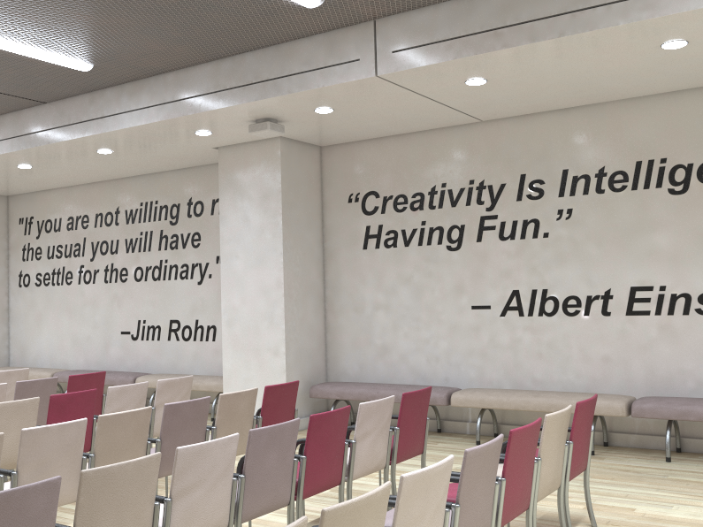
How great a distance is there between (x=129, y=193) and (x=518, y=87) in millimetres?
6811

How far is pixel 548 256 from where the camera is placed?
8.44 m

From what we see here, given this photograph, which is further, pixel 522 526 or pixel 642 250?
pixel 642 250

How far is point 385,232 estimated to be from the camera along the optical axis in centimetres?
953

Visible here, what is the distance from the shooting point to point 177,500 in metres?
3.76

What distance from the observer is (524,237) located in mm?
8588

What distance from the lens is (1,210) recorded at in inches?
534

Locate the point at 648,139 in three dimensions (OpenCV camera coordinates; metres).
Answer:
(2.97, -1.24, 7.92)

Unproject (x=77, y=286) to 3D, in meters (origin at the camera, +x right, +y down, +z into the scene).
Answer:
(-4.45, 0.38, 12.62)

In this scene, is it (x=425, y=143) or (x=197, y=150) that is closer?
(x=425, y=143)

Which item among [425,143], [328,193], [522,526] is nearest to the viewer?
[522,526]

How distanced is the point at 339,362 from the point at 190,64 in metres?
4.05

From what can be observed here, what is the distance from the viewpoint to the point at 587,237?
8231 millimetres

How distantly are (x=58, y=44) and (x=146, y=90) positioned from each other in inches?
50.9

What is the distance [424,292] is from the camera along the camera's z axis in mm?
9236

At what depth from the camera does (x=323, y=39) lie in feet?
23.5

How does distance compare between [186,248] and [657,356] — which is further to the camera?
[186,248]

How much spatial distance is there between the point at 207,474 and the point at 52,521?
880mm

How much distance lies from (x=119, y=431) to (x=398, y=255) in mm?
5047

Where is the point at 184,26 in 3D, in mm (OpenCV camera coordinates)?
(-1477, -2091, 6888)

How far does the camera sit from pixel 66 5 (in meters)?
6.30

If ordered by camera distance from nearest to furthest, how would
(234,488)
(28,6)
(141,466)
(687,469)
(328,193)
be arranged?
(141,466), (234,488), (28,6), (687,469), (328,193)

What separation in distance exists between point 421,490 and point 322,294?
6.85m
